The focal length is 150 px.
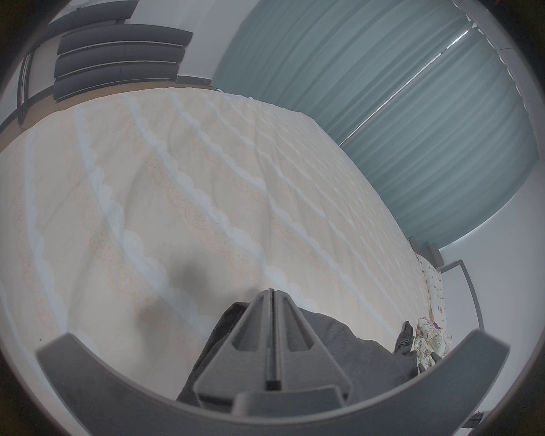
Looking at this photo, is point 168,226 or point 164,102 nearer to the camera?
point 168,226

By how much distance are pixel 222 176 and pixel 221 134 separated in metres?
0.100

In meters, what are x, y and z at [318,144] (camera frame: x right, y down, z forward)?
(0.195, -0.307, 0.566)

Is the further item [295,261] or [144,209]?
[295,261]

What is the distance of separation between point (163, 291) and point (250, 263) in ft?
0.258

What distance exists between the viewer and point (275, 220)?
18.7 cm

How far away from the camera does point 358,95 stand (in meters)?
0.911

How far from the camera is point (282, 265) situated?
156 millimetres

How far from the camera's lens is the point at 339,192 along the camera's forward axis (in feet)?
1.281

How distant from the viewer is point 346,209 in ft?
1.169

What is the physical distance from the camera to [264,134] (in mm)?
310

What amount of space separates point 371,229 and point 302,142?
1.174 feet

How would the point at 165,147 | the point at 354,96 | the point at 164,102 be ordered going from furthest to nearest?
the point at 354,96
the point at 164,102
the point at 165,147

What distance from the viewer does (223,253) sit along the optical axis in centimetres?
12.7

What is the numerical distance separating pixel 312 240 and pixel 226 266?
0.131m

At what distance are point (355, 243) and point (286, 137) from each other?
33.0 centimetres

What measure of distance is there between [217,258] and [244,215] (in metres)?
0.058

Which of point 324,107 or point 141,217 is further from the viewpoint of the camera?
point 324,107

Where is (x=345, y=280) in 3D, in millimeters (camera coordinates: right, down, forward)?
(115, 99, 206)

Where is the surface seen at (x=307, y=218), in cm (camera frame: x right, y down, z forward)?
(5.7, 0.2, 22.9)

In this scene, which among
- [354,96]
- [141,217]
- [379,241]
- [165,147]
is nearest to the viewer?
[141,217]

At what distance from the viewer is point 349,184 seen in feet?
1.680

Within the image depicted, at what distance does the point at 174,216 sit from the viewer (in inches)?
4.61
